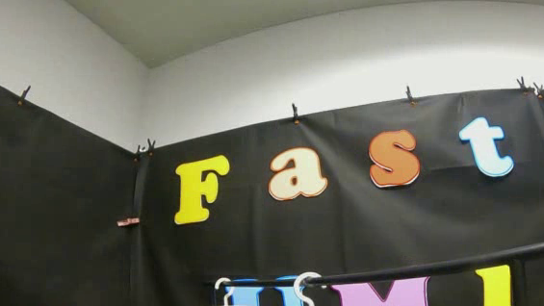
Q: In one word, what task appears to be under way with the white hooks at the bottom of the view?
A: Hanging
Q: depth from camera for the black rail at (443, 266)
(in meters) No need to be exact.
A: About 0.3 m
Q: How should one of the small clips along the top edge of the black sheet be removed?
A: Squeeze its ends, then lift gently.
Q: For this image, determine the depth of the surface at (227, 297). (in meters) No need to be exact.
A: About 1.0 m
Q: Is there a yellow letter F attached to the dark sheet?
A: Yes, a yellow letter F is attached to the dark sheet.
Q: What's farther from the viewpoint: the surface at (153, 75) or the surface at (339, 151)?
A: The surface at (153, 75)
